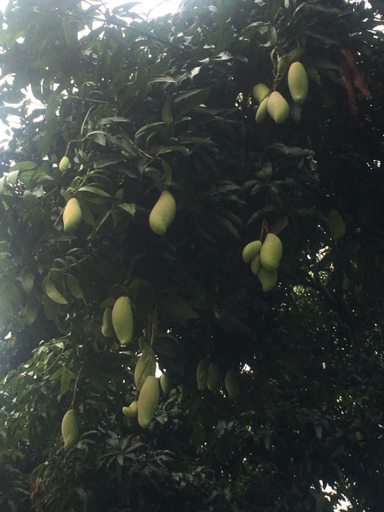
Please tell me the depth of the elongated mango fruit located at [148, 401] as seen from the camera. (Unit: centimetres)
219.1
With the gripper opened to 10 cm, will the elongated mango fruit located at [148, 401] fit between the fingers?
yes
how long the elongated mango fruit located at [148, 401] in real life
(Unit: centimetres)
14.0
